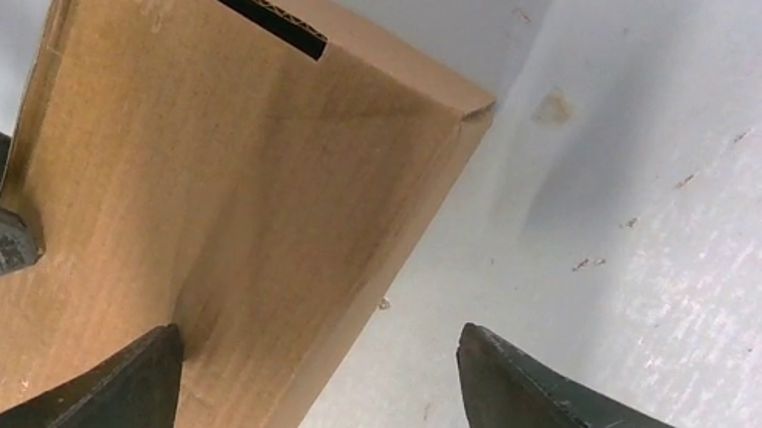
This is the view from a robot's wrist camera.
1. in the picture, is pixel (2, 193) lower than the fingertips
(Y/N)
N
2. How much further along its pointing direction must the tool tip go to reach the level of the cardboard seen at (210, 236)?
0.6 inches
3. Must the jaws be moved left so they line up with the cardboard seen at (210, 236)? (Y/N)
Y
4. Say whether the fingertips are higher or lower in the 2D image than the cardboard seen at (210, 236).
lower
